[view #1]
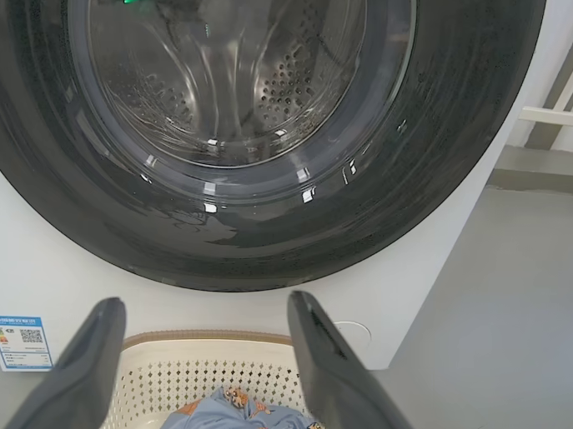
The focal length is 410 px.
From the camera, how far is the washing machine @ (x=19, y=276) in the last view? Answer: 41.9 centimeters
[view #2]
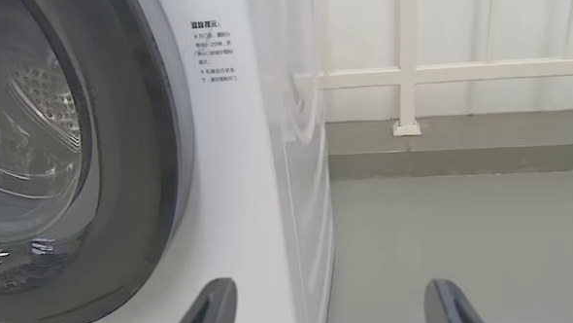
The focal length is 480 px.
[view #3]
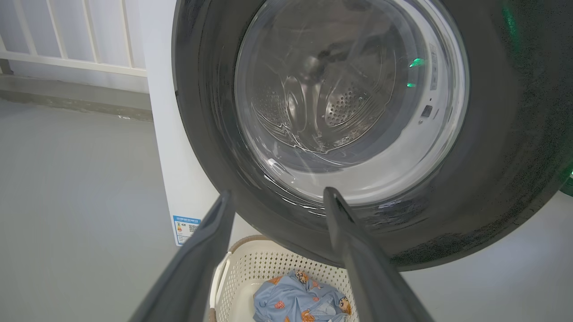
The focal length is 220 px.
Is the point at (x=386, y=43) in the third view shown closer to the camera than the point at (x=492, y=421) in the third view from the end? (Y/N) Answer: Y
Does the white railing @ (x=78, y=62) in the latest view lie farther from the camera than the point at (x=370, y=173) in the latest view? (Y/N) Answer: Y
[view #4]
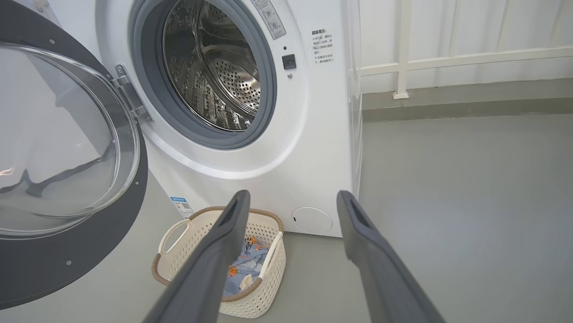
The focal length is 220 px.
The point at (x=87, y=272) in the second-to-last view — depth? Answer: 48.0 centimeters
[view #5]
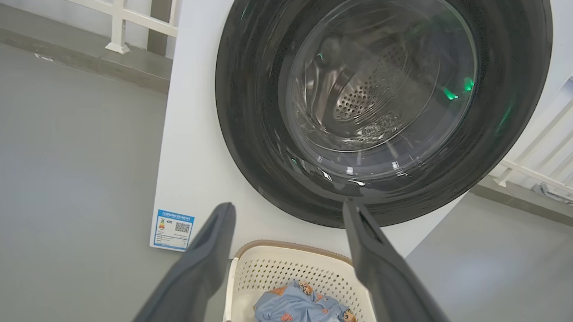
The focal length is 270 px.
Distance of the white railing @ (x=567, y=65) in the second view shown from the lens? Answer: 104.4 centimeters
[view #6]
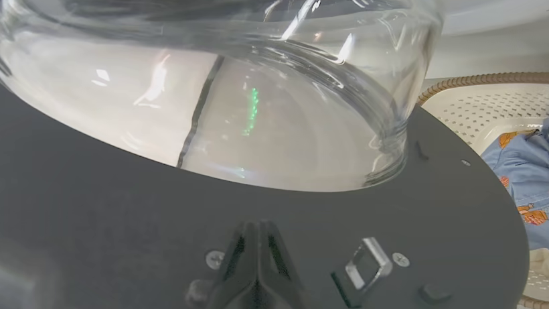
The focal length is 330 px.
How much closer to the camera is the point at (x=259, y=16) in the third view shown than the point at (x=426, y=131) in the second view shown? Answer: 88.1 centimeters
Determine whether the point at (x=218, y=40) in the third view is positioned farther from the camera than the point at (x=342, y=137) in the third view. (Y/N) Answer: N
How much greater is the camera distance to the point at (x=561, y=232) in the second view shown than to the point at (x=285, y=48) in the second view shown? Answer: 37.5 centimeters
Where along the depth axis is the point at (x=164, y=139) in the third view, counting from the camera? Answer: 40.2 centimeters
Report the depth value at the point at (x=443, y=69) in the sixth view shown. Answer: 44.5 centimeters
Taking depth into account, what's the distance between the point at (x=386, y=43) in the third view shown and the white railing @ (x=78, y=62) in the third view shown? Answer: 143.8 centimeters
